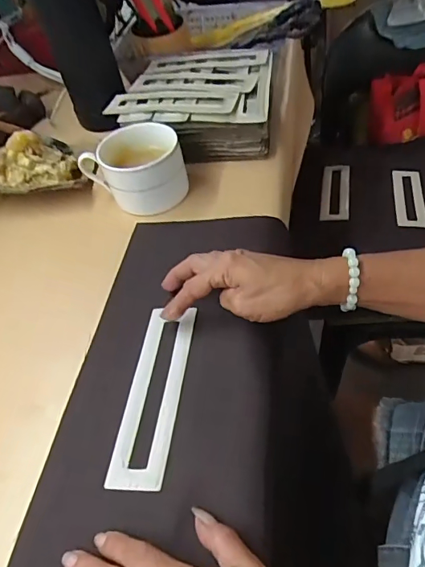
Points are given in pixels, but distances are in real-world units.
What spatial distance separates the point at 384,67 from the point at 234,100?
0.541m

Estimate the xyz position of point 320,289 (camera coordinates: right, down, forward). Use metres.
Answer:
(0.082, 0.005, 0.332)

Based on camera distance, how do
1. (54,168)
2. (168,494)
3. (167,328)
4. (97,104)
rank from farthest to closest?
1. (97,104)
2. (54,168)
3. (167,328)
4. (168,494)

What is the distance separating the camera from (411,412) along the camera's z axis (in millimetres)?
433

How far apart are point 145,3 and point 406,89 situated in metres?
0.507

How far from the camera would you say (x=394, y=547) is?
343mm

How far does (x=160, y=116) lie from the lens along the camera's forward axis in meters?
0.532

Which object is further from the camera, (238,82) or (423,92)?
(423,92)

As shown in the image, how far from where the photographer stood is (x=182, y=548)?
0.915ft

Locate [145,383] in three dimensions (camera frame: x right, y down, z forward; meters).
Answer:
(-0.052, 0.081, 0.372)

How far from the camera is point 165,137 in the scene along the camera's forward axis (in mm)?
519

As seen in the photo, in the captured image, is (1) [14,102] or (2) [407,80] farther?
(2) [407,80]

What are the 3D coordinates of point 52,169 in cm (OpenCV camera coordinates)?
(-17.7, -12.7, 54.3)

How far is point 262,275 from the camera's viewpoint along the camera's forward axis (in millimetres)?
345

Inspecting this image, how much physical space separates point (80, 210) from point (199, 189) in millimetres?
135

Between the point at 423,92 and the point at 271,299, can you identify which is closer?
the point at 271,299

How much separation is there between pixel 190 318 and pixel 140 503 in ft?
0.504

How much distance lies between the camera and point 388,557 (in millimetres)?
342

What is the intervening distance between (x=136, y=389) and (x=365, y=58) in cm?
82.4

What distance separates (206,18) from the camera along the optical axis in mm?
744

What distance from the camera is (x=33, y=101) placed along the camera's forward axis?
2.188ft

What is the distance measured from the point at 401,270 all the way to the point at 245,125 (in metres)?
0.265

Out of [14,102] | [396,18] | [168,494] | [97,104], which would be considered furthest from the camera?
[396,18]
